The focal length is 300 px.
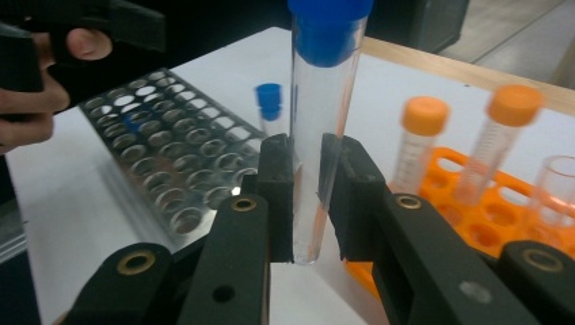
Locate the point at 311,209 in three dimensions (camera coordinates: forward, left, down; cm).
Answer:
(8.6, -0.7, 1.3)

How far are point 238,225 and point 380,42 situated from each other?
0.569 meters

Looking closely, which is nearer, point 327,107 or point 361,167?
point 327,107

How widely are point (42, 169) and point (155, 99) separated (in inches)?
7.17

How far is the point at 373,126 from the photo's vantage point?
13.38 inches

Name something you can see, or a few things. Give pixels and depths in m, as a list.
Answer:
- blue-capped tube (319, 127): 0.066 m

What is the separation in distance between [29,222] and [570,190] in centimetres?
41.4

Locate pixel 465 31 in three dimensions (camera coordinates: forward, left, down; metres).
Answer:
(2.102, -1.291, -0.949)

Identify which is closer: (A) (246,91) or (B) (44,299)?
(B) (44,299)

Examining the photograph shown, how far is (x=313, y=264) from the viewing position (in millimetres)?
226

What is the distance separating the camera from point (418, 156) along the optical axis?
15.5cm

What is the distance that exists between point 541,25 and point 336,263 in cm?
276.1

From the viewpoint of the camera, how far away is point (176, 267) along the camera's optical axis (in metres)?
0.065

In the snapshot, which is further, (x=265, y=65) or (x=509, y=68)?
(x=509, y=68)

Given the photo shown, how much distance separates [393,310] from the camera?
7.0 centimetres

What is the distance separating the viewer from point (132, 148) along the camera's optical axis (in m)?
0.237

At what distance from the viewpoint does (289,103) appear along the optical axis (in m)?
0.394

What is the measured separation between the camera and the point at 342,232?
88mm
